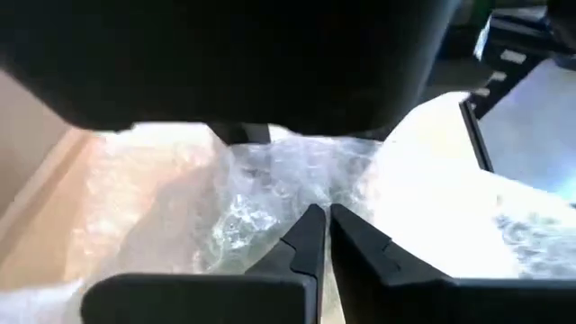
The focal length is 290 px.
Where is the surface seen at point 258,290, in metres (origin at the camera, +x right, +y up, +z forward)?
(-0.004, -0.015, 0.036)

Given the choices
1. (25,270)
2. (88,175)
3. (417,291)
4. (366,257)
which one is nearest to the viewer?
(417,291)

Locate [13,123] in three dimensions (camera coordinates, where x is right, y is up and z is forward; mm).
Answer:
(-211, 32, 220)

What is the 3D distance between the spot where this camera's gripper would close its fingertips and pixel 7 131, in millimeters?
251

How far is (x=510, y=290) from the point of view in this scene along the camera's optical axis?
34mm

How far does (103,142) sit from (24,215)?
2.86 inches

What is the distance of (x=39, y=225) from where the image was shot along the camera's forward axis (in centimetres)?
20.2

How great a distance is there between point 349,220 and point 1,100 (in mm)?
263

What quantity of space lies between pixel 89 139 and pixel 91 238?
91 mm

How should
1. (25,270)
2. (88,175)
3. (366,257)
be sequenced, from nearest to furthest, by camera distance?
(366,257) < (25,270) < (88,175)

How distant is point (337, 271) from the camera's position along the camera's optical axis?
7.9 cm

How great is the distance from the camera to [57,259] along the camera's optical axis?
0.636 feet

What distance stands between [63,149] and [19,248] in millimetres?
79

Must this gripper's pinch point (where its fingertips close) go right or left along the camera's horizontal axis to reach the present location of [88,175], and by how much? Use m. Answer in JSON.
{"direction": "left", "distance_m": 0.168}

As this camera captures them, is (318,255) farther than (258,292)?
Yes

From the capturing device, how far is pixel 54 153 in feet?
0.753

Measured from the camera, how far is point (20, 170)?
21.8cm

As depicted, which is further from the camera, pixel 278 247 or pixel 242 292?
pixel 278 247

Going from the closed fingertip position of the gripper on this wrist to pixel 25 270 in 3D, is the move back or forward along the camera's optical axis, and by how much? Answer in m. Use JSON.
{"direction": "forward", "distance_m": 0.078}

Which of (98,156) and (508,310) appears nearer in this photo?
(508,310)

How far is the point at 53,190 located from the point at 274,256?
0.230m

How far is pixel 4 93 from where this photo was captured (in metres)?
0.208

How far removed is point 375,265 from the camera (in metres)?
0.061

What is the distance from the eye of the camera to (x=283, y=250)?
68mm

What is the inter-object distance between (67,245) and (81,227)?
0.014 metres

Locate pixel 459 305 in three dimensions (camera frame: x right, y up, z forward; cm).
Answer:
(2.1, -1.7, 3.5)

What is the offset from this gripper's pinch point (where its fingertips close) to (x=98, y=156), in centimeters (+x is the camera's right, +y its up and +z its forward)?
(-16.5, 2.7, 12.3)
